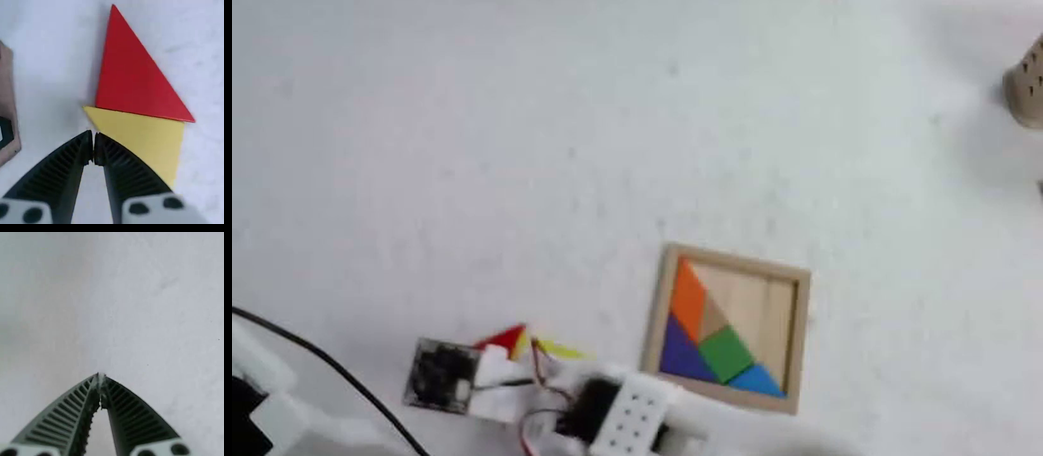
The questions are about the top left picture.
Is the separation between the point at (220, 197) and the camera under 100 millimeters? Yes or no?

no

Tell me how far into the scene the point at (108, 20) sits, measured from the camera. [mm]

I'd estimate 166 millimeters.

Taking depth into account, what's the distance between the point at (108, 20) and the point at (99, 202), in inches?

Around 5.7 inches.

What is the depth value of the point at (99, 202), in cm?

16.9 centimeters.

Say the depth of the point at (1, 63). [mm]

156 millimeters or so.

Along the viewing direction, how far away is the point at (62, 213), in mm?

The depth is 82 millimeters.

